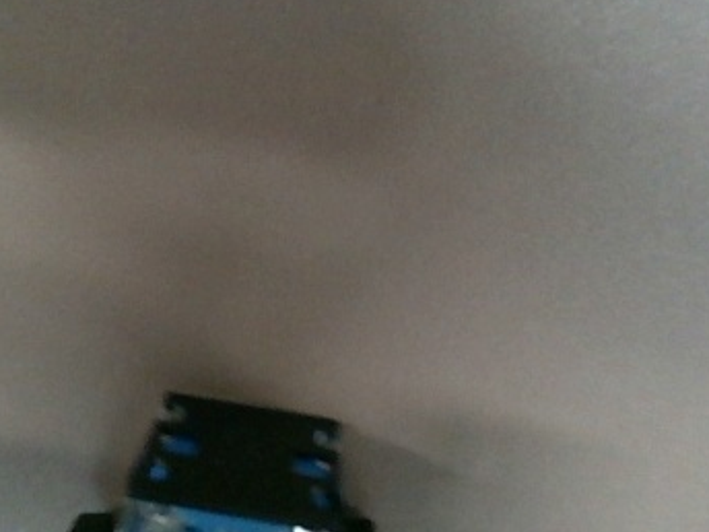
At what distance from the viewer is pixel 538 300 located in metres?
0.135

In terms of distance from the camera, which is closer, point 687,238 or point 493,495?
point 687,238

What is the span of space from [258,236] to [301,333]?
19 millimetres

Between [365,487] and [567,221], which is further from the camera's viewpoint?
[365,487]

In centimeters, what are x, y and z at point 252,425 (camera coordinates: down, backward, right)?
(2.8, -13.9, -1.8)

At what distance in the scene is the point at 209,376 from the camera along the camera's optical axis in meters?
0.140

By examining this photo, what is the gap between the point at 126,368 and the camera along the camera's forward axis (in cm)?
13.9

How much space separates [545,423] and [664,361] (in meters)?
0.023

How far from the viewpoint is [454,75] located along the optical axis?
11.9 cm

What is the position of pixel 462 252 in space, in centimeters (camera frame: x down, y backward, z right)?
(-0.2, -13.1, 1.7)

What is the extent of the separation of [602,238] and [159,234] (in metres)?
0.071

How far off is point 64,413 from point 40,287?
0.026 meters

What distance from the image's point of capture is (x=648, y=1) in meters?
0.115

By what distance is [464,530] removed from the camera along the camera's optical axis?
15.6 centimetres

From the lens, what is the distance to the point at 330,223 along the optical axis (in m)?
0.128

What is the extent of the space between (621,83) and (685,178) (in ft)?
0.061

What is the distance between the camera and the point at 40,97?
0.386 feet

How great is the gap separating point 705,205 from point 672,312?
0.019 meters

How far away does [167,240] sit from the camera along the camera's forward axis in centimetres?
12.9

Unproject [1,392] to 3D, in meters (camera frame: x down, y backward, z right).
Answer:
(0.023, -0.140, -0.065)

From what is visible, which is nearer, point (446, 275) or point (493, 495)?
point (446, 275)
